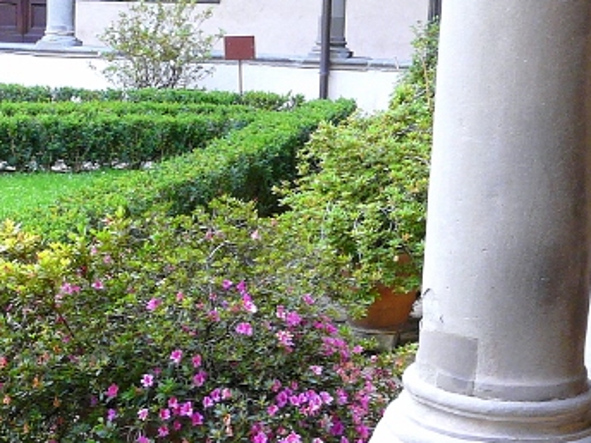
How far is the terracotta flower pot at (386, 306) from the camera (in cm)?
636.3
